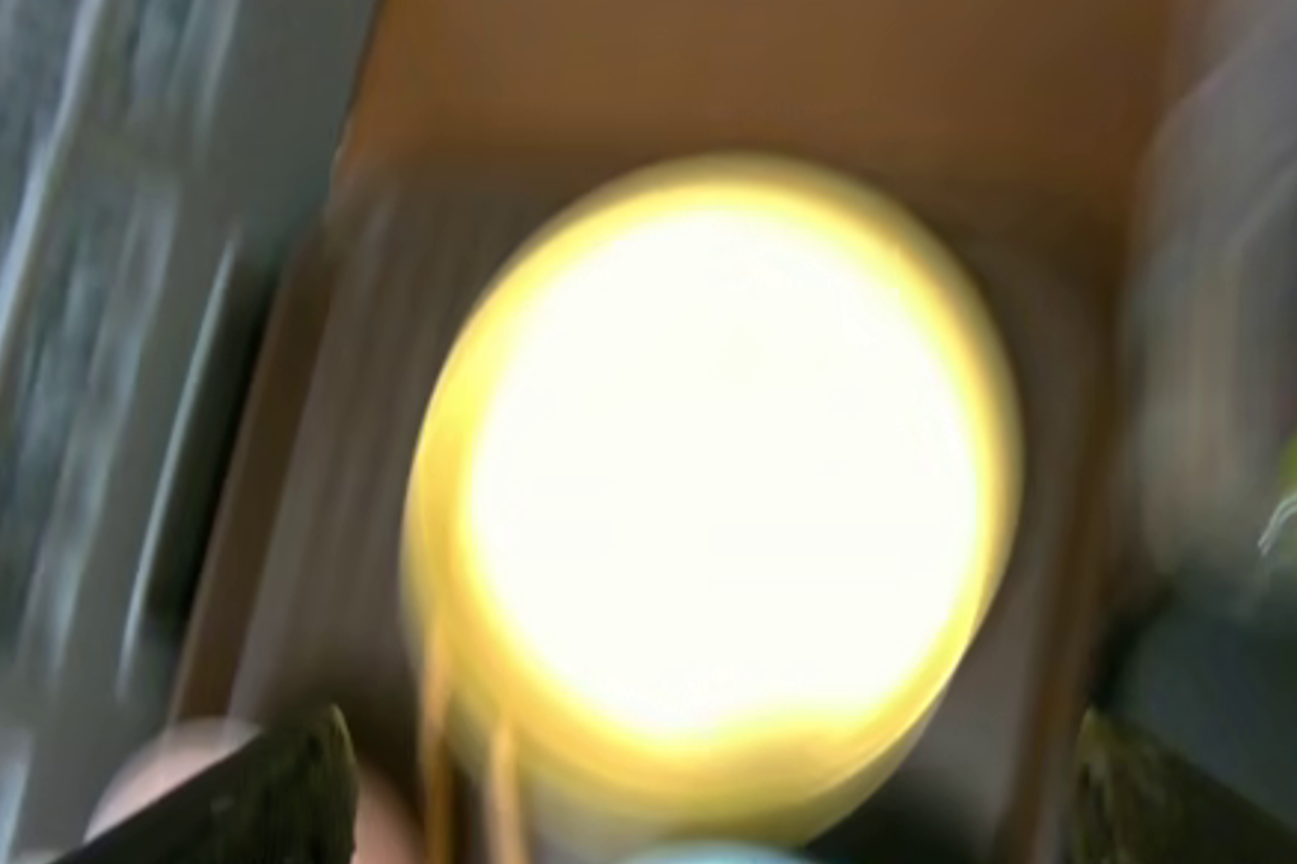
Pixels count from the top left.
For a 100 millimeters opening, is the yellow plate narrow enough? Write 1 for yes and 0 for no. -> 0
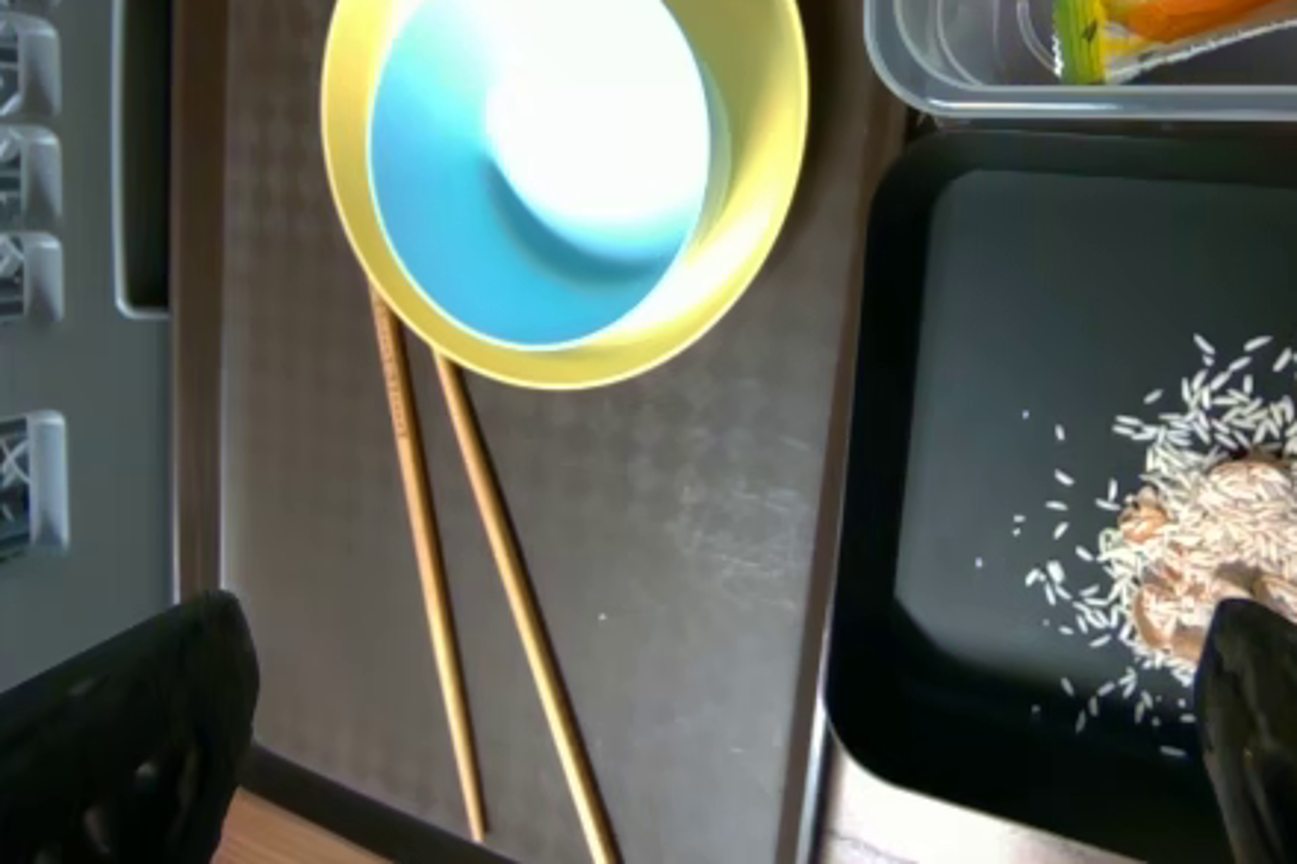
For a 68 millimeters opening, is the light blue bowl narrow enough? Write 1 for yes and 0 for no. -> 0
